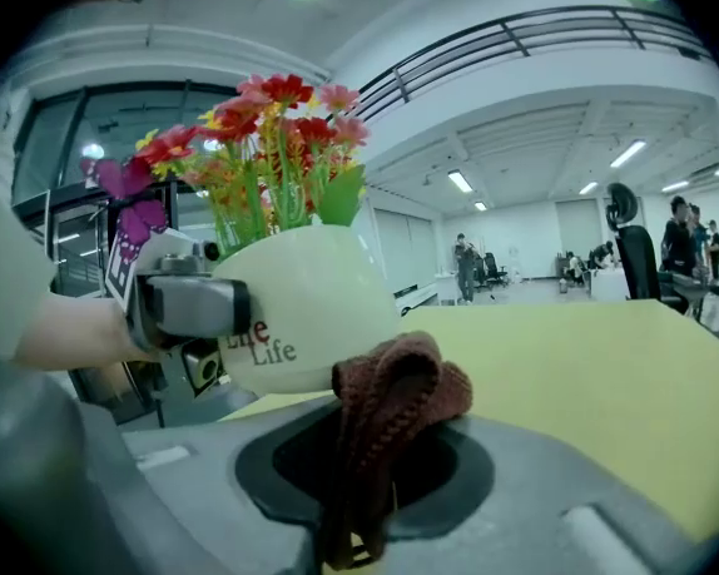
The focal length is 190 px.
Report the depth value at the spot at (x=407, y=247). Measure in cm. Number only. 503.8
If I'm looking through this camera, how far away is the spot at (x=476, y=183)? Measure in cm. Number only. 357.2
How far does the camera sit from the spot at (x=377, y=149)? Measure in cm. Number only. 215.3
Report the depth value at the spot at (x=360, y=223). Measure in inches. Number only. 141.2
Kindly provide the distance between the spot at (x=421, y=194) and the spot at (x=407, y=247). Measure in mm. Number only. 1424
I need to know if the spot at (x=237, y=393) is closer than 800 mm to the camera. No
